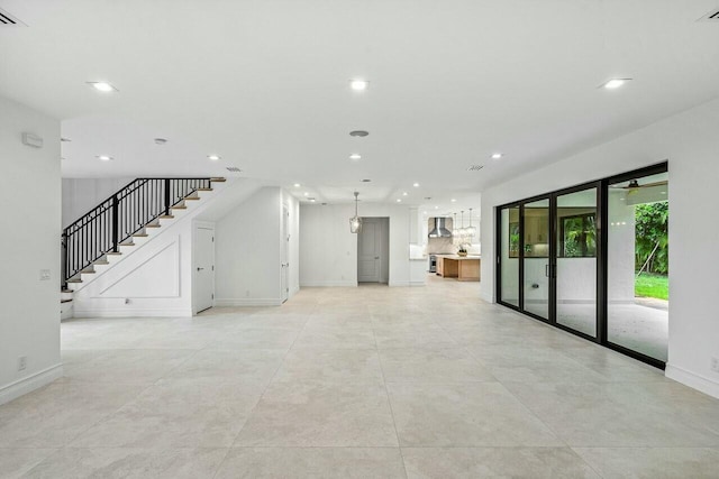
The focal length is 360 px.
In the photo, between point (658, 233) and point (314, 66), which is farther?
point (658, 233)

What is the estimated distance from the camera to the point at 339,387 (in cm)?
363

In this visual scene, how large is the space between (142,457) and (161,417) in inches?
23.0

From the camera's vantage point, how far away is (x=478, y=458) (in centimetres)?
243

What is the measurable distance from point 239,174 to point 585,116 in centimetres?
571

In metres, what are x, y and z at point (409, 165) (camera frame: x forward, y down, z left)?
(6.25, -1.28, -0.86)

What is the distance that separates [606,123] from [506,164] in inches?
84.2

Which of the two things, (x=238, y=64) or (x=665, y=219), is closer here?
(x=238, y=64)

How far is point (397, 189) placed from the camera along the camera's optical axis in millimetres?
9070

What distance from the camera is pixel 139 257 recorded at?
7.36m

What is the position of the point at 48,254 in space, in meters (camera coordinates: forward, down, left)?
(3.83, 0.15, 3.28)

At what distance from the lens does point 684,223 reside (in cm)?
378

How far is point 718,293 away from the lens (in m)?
3.44

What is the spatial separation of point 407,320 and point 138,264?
551cm

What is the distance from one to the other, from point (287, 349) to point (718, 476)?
4.22m

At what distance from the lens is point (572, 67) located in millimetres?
2783

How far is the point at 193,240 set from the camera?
7465mm

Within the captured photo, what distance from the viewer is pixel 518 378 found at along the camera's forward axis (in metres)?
3.87

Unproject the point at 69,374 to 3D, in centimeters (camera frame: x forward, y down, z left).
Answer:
(408, 152, 327)

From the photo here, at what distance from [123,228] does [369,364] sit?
7.12 metres

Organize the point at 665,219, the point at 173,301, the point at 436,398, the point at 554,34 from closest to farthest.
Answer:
the point at 554,34 < the point at 436,398 < the point at 665,219 < the point at 173,301

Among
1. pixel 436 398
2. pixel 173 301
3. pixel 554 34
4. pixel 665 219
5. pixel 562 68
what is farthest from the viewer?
pixel 173 301
